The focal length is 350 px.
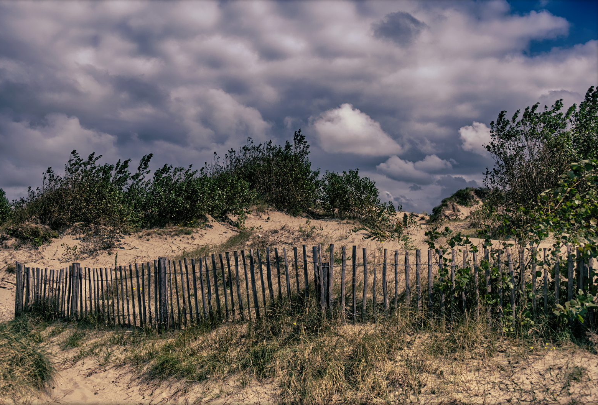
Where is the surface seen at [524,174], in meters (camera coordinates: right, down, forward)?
(8.12, -1.02, 12.53)

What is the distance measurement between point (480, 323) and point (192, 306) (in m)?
5.69

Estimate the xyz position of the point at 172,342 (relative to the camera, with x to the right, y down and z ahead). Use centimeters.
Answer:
(-218, 241, 597)

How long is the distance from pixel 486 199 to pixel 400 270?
1133cm

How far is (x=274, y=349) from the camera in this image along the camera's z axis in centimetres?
515

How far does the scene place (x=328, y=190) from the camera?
19.0 m

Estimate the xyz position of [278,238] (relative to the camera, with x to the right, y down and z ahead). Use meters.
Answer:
(-0.75, 1.31, 12.49)

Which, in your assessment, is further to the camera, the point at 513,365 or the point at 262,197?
the point at 262,197

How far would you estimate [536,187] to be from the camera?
40.2ft

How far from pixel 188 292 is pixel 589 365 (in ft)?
19.9

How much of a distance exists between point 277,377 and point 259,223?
12253 mm

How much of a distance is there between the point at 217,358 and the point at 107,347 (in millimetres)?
2546

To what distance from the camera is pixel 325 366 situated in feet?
15.1

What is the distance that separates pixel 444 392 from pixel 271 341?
8.15 feet

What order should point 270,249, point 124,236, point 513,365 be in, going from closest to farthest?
point 513,365 < point 270,249 < point 124,236

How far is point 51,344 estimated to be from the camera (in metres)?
6.73

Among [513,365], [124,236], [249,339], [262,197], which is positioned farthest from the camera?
[262,197]

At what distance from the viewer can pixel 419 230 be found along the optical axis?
1462cm

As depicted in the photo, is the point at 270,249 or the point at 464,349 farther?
the point at 270,249

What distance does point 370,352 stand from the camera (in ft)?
15.7

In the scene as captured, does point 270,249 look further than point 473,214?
No

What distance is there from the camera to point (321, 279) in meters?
5.82

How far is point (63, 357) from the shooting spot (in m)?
6.12
